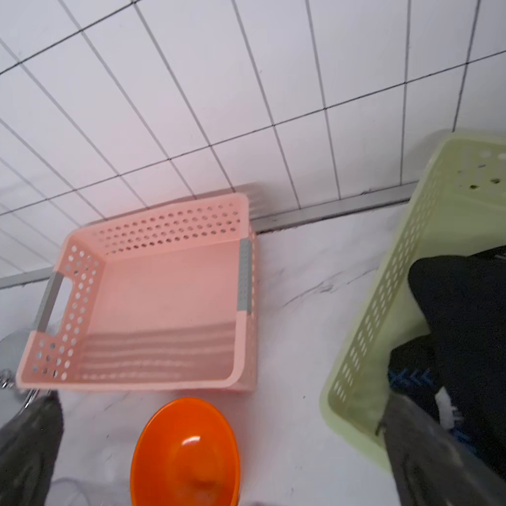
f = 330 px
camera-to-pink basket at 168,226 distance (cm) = 47.1
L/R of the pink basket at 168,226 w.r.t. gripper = left
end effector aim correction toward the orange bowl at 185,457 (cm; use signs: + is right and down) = (-4.0, 26.2)
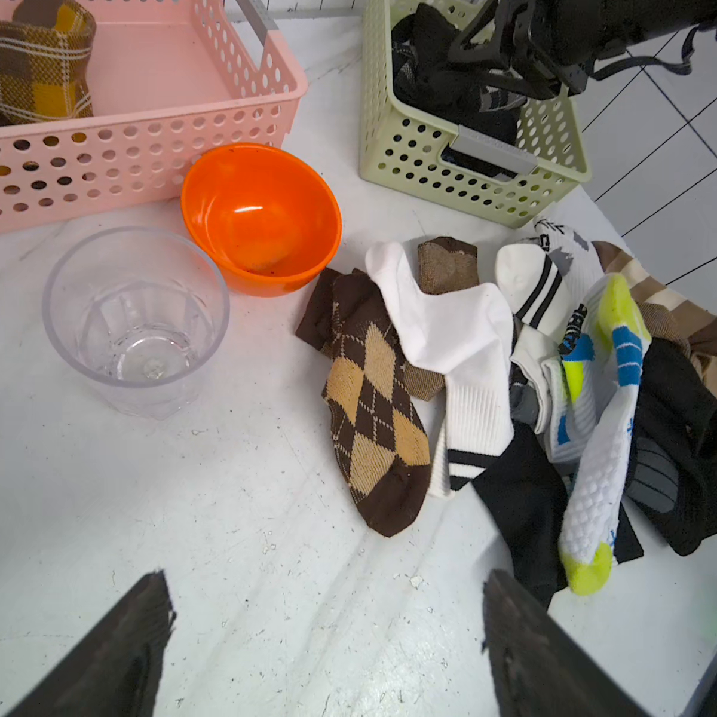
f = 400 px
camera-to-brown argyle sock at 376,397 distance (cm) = 28.9
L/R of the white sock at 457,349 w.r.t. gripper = right
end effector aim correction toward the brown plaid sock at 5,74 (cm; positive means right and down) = (-19.1, -12.4)
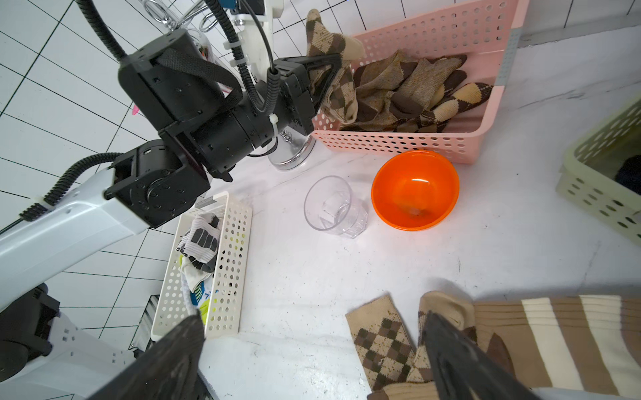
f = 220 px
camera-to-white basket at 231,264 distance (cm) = 48.2
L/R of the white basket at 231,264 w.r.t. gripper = left
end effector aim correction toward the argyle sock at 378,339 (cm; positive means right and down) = (9.3, 21.9)
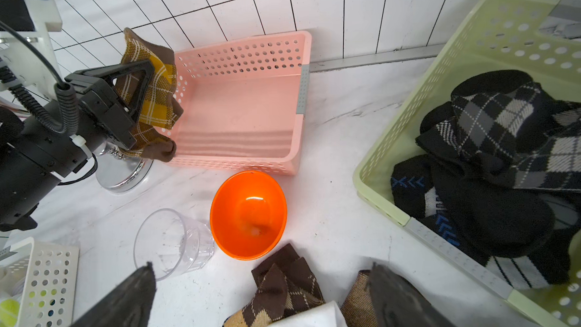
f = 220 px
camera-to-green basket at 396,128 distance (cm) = 27.1
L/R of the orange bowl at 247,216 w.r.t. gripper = left
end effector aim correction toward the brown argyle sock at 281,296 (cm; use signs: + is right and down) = (2.4, 16.4)
